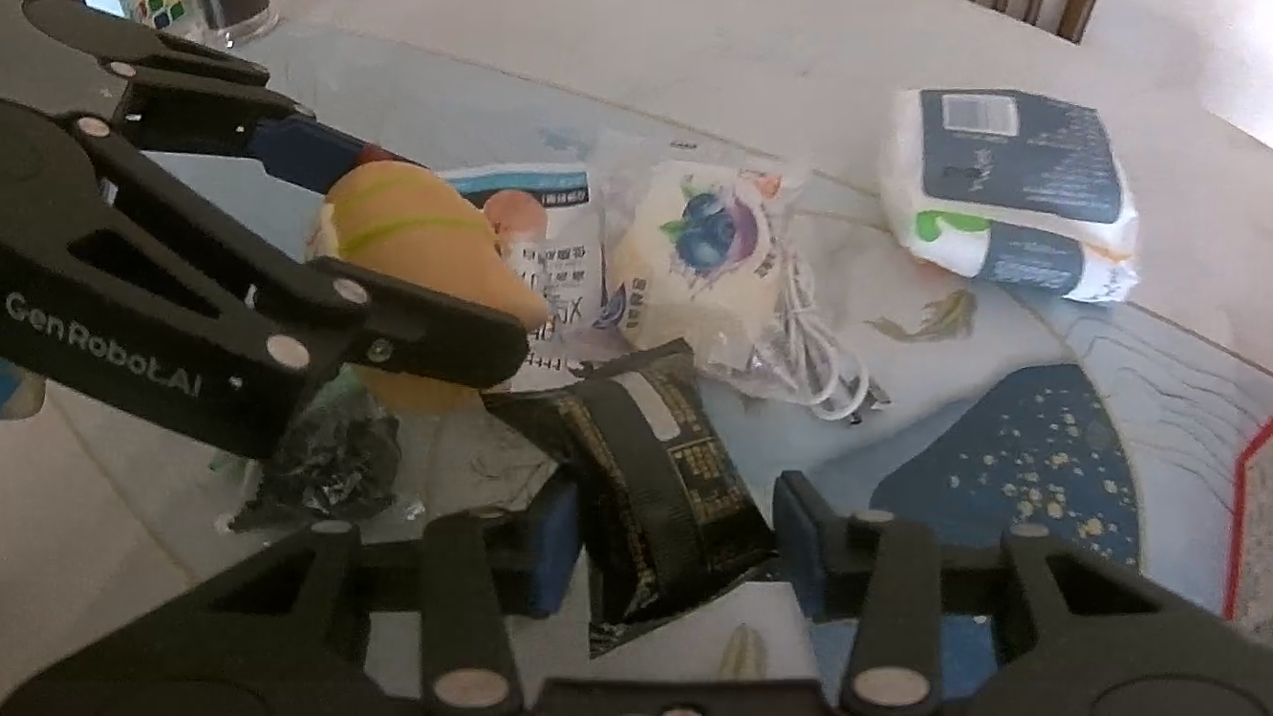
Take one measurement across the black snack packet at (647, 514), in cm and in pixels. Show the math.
Real size ≈ 5.4 cm
Opposite edges: (586, 372), (690, 612)
Size in pixels = √((690 - 586)² + (612 - 372)²) = 262 px
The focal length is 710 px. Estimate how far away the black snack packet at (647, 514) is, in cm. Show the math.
Distance from the camera = focal length × real size / size in pixels = 710 × 5.4 / 262 = 14.6 cm
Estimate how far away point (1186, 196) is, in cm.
35.0
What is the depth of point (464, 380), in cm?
14.8
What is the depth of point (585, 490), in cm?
13.5
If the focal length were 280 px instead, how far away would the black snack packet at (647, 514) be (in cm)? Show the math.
Distance from the camera = focal length × real size / size in pixels = 280 × 5.4 / 262 = 5.8 cm
